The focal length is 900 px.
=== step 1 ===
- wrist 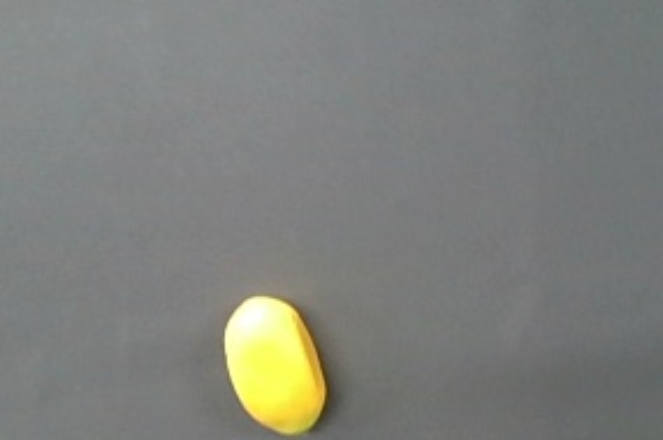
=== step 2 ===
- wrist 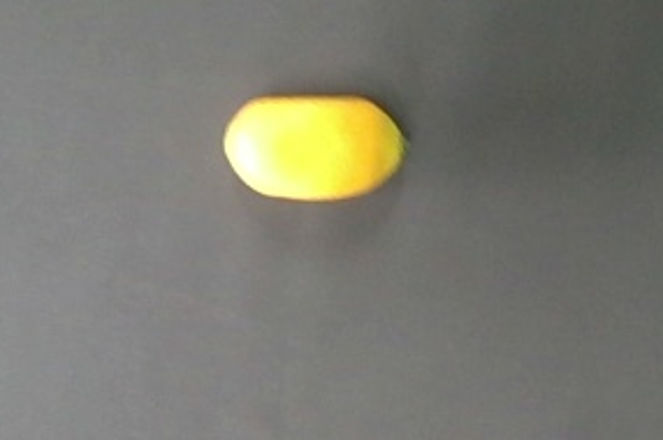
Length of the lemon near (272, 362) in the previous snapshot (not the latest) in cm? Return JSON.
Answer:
{"estimate_cm": 8.6}
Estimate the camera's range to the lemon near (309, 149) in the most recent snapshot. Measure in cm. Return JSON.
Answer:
{"estimate_cm": 42.3}
